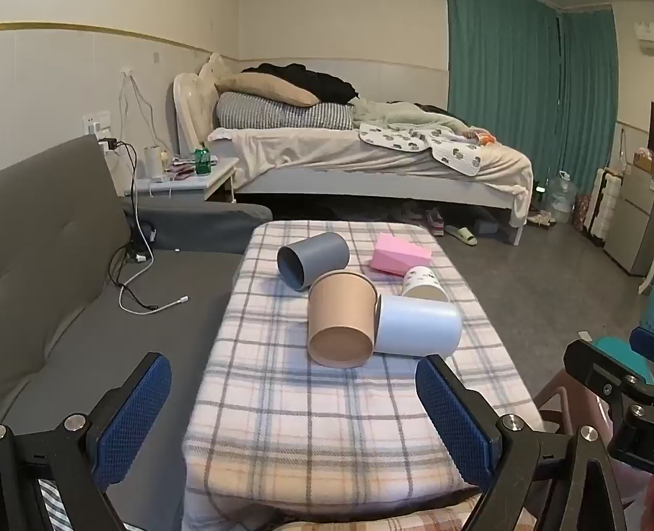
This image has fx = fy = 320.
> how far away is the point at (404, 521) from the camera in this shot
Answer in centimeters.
Maybe 19.6 cm.
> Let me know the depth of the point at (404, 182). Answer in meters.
Estimated at 1.675 m.
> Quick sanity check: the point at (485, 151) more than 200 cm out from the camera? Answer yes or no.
No
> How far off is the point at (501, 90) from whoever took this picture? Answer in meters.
The point at (501, 90) sits about 2.662 m away.
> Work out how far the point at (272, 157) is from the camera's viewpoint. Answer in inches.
Somewhere near 63.8 in.
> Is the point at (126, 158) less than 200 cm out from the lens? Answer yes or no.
Yes
